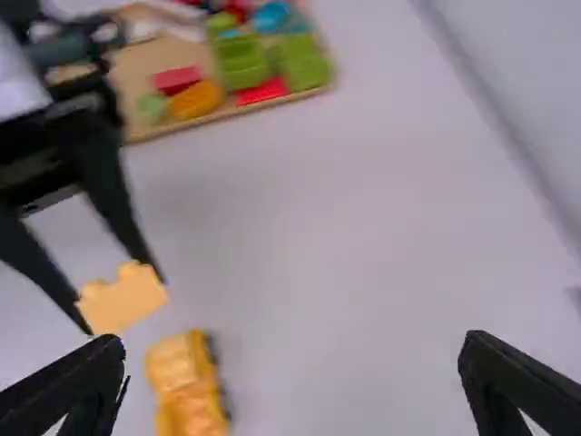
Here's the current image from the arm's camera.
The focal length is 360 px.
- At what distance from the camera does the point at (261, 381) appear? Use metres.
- 0.331 metres
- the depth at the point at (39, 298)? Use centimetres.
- 37.5 centimetres
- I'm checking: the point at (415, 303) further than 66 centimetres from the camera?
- no
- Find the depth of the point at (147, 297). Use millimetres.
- 157 millimetres
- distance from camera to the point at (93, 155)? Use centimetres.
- 15.7 centimetres
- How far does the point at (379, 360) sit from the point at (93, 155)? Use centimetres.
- 29.3 centimetres
